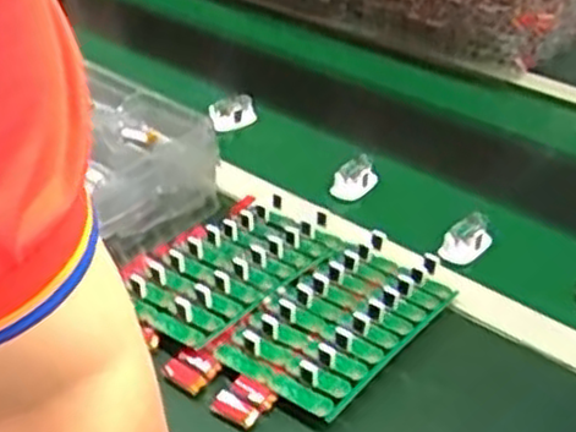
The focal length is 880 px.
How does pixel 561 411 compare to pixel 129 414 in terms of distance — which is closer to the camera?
pixel 129 414

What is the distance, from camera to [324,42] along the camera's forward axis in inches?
51.23

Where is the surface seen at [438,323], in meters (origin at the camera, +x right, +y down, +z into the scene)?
(0.117, 0.084, 0.697)

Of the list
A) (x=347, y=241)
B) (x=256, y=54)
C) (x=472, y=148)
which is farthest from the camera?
(x=256, y=54)

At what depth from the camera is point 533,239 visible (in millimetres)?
811

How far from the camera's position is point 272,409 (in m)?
0.605

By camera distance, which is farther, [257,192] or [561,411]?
[257,192]

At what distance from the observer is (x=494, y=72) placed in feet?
3.857

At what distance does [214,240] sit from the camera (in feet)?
2.395

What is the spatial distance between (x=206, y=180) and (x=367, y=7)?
546 millimetres

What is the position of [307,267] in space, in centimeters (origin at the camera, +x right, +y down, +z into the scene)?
(1.6, 4.2, 71.6)

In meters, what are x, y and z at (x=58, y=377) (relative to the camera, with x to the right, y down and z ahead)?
(-0.071, 0.050, 0.267)

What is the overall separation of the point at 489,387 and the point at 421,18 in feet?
2.121

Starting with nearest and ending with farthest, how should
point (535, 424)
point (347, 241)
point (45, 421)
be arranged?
point (45, 421) → point (535, 424) → point (347, 241)

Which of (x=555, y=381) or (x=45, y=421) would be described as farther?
(x=555, y=381)

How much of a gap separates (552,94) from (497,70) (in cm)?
8.5

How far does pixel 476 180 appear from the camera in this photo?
41.66 inches

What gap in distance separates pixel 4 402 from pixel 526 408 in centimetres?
44.9

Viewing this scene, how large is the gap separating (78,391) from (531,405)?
43.5 centimetres

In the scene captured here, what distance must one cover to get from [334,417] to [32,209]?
0.403m

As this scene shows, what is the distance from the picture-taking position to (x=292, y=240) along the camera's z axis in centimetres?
74.7

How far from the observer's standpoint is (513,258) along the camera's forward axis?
0.797 metres

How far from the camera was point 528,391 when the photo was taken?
25.19 inches
